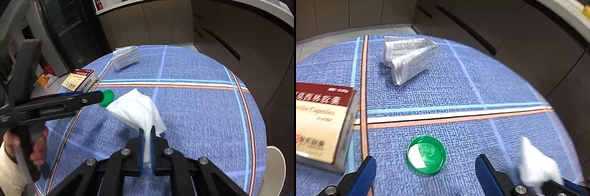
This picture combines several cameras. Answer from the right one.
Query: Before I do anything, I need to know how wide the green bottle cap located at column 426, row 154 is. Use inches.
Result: 1.5 in
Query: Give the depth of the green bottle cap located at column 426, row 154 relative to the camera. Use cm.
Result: 15.4 cm
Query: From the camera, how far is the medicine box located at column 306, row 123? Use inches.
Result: 4.3 in
